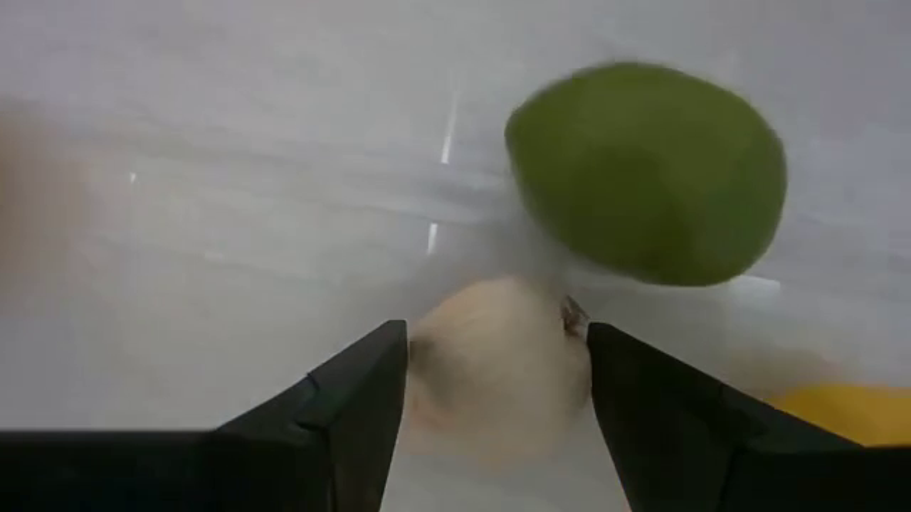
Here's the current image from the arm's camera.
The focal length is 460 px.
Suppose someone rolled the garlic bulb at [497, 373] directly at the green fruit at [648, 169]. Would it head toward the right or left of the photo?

Right.

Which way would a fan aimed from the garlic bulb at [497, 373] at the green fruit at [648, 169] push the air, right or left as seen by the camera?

Right.

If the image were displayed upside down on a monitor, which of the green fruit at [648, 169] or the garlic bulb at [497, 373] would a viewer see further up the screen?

The garlic bulb.

